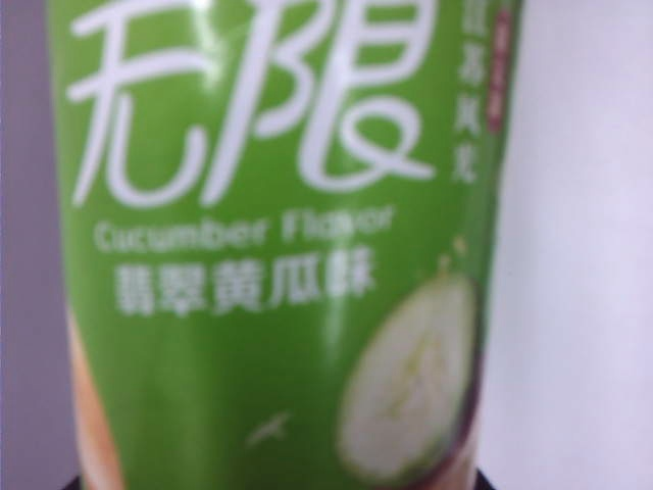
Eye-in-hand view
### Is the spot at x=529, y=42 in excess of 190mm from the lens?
Yes.

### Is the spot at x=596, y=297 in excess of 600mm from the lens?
No.

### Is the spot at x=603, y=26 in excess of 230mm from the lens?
Yes.

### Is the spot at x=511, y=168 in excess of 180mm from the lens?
Yes.

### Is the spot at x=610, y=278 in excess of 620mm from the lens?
No.

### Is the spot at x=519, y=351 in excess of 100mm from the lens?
Yes.

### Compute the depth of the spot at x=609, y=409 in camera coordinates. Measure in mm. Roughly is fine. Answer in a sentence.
From the viewpoint of this photo, the spot at x=609, y=409 is 275mm away.

